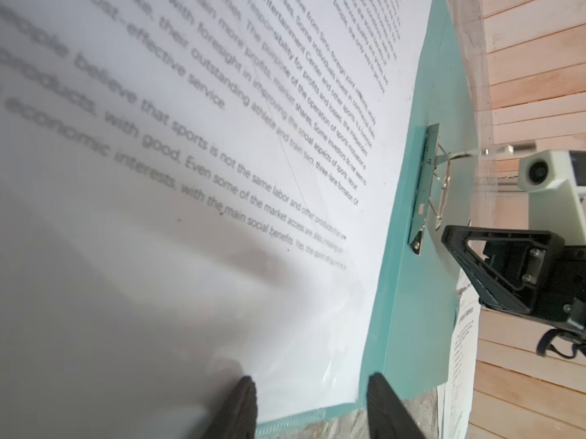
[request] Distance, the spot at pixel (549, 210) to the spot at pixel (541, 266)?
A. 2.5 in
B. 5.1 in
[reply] A
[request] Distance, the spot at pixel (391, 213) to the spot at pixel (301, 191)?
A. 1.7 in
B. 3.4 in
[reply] B
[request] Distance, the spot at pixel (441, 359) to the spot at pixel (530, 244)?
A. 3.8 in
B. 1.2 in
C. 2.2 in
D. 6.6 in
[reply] D
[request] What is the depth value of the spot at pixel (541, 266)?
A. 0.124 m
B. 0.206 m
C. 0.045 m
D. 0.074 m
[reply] B
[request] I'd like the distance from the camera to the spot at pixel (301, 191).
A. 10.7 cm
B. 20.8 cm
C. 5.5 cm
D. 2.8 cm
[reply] A
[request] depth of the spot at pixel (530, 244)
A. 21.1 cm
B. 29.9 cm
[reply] A
